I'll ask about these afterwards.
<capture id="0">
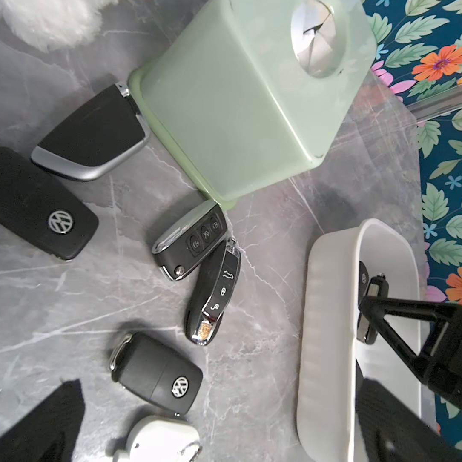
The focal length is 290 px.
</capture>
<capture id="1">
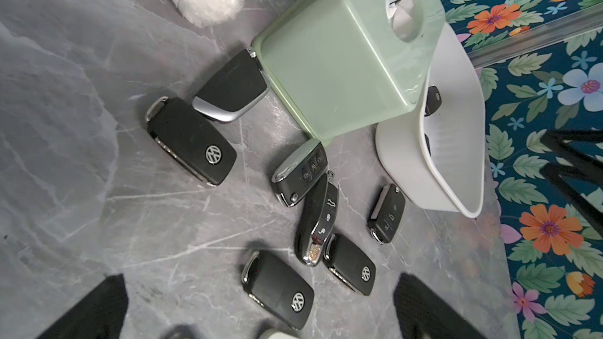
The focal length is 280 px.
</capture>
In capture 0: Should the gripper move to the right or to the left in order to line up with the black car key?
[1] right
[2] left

2

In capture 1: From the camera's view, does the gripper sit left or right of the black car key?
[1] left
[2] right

2

